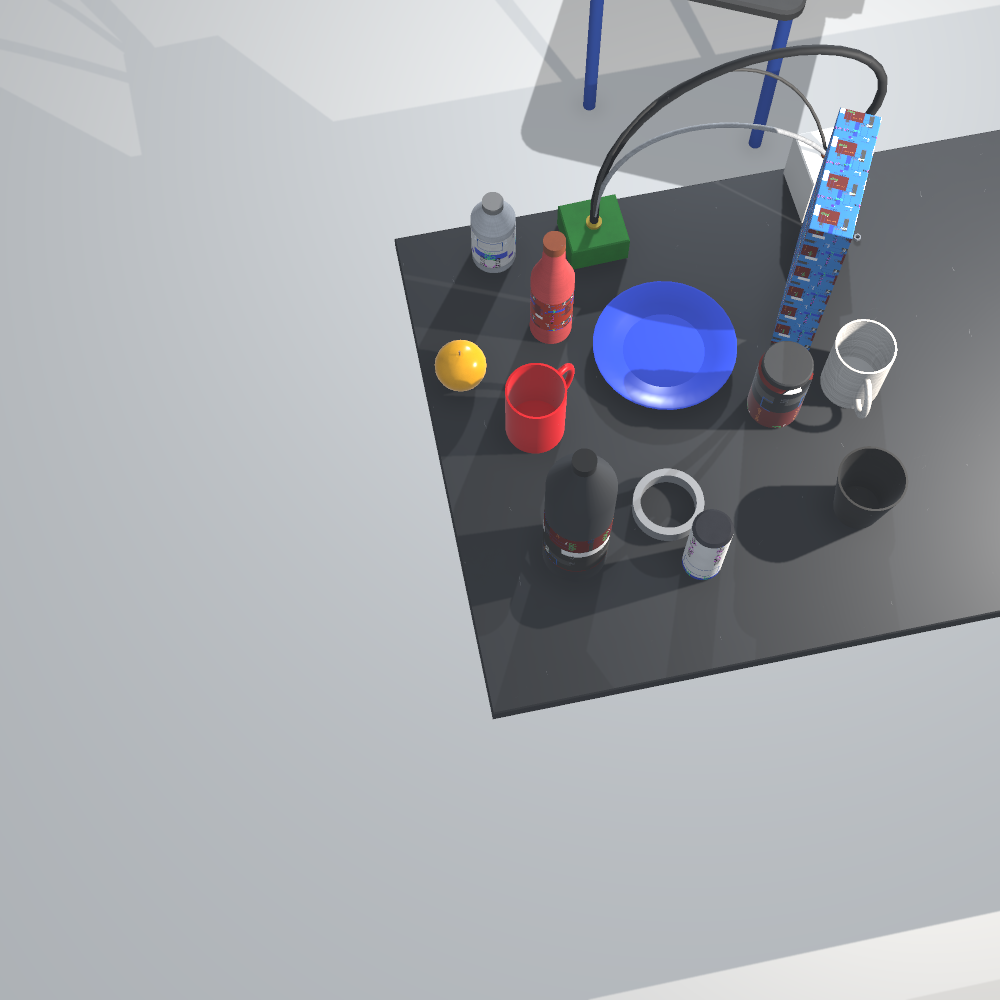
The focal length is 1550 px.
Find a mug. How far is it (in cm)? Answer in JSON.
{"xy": [861, 354], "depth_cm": 217.9}
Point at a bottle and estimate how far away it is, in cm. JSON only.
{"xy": [493, 234], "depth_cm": 215.7}
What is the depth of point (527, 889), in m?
2.850
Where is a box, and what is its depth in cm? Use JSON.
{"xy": [827, 226], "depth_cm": 192.1}
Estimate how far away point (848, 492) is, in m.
2.116
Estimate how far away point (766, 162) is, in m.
3.425
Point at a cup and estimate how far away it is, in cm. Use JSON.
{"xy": [868, 486], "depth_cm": 211.2}
